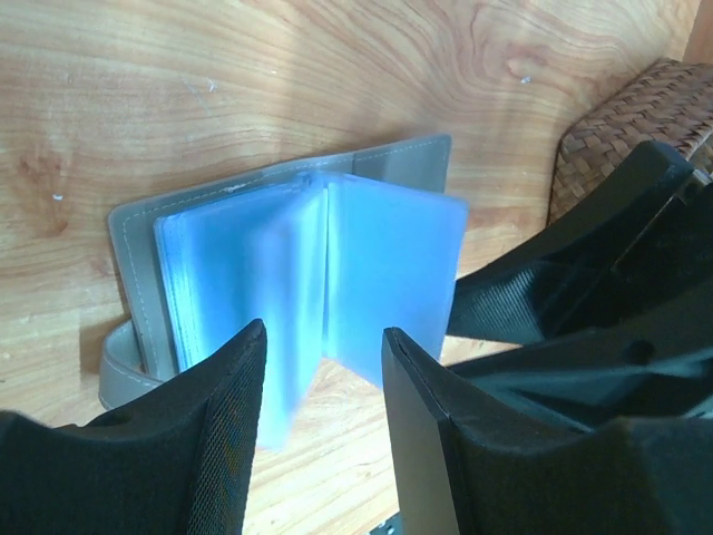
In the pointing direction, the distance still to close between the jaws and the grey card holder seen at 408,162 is 4.3 inches.
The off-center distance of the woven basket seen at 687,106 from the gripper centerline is 10.0 inches right.
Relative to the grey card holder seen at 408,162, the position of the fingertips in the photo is lower.
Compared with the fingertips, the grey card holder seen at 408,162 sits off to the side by 1.5 inches right.
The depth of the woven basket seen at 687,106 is 13.4 inches.
